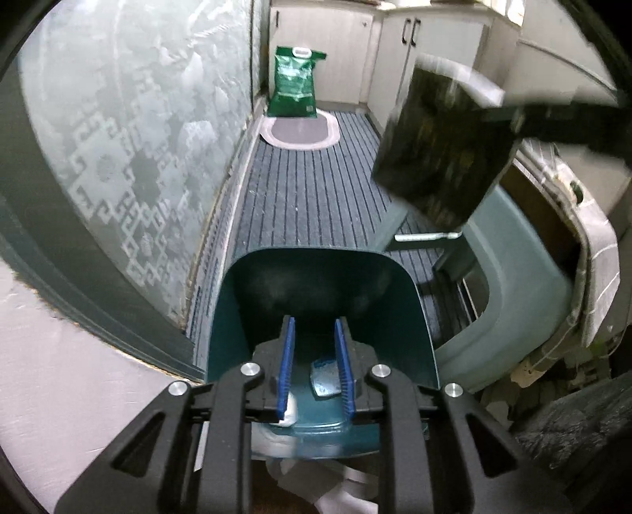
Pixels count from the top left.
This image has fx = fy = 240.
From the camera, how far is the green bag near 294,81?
100.5 cm or so.
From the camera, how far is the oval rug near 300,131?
105.4 cm or so.
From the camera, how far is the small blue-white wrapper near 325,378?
43.2 cm or so.
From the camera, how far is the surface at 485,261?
18.1 cm or so.
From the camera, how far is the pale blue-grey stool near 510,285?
15.3 cm or so.
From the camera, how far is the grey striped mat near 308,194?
77.5 cm or so.
